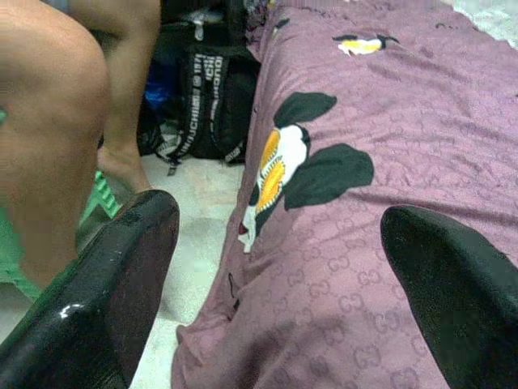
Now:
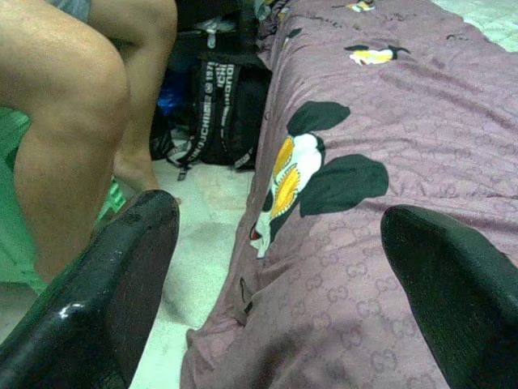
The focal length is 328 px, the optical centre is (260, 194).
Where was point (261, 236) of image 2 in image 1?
[247, 230]
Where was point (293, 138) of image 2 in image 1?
[279, 130]
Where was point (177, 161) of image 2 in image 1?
[167, 156]
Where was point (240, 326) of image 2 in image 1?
[229, 322]
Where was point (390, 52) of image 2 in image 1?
[379, 41]
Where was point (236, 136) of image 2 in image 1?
[226, 130]
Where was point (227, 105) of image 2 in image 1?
[216, 98]
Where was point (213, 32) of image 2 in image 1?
[200, 23]
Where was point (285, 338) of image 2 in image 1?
[268, 335]
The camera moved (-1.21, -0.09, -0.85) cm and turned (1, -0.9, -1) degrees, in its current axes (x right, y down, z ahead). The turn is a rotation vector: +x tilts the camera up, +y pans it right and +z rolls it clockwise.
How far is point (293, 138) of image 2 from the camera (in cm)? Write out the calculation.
Same point in image 1: (279, 130)
Lens distortion: small
Without the rotation = (279, 130) rotated by (-1, 0.9, 1) degrees = (285, 136)
Shift in x = 285 - 293 = -8 px, too small to triangulate
Depth ~ 47.8 cm
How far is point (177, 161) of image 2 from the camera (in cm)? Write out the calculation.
Same point in image 1: (167, 156)
Lens distortion: small
Without the rotation = (167, 156) rotated by (-1, 0.9, 1) degrees = (173, 160)
Shift in x = 173 - 177 = -4 px, too small to triangulate
Depth ~ 114.0 cm
